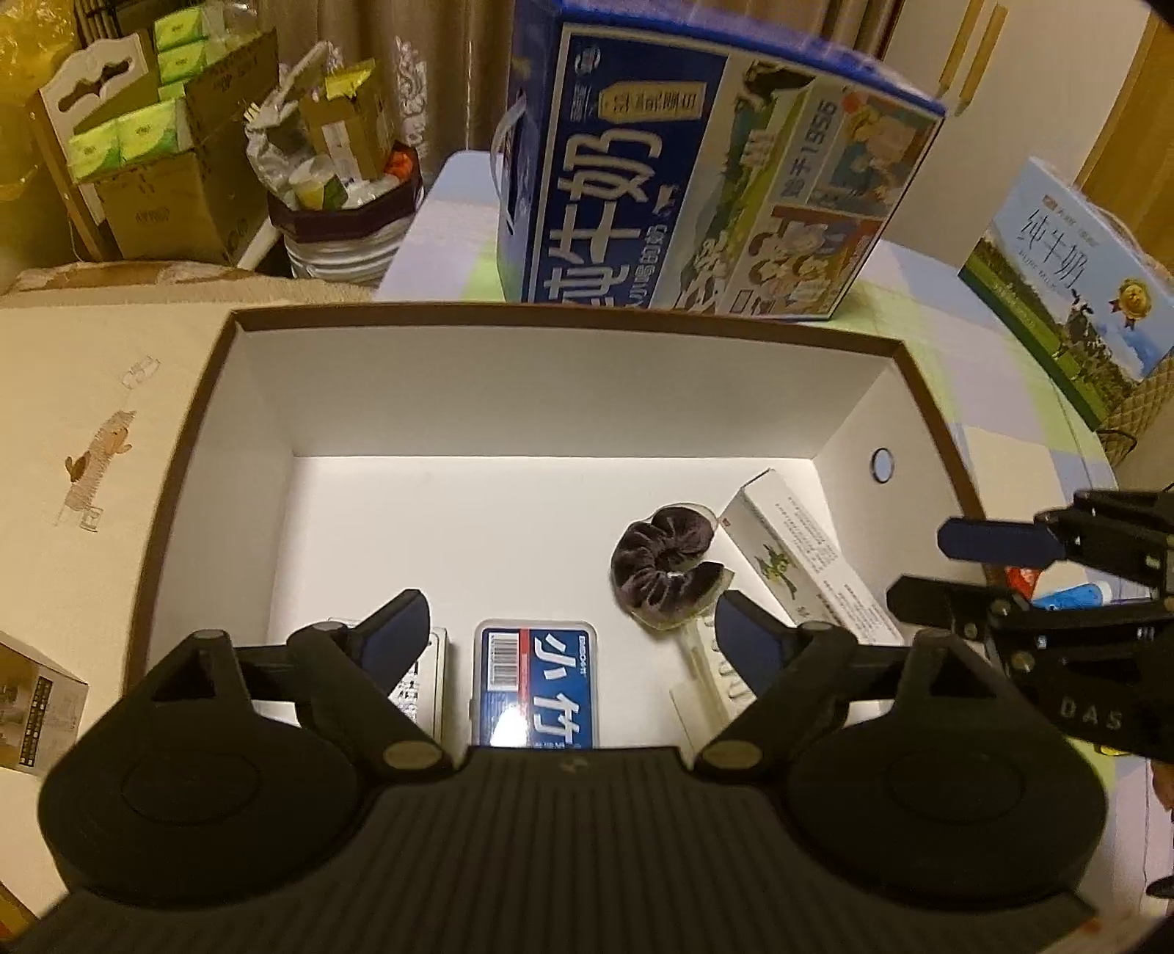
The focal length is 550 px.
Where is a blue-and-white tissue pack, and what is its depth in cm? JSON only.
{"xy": [534, 683], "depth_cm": 22.3}
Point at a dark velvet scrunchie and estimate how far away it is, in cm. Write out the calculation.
Pixel: (665, 566)
Opposite edges: (611, 586), (704, 557)
Apparent span = √((704 − 611)² + (586 − 557)²) = 97 px
Real span ≈ 5.0 cm
Distance from the camera = focal length × real span ÷ apparent span = 550 × 5.0 ÷ 97 = 28.4 cm
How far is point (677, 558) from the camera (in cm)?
26.7
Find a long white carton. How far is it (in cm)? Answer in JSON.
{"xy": [804, 566], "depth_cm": 26.4}
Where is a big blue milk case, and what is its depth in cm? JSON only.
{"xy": [705, 184], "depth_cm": 29.1}
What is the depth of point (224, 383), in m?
0.200
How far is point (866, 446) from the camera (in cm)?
29.3
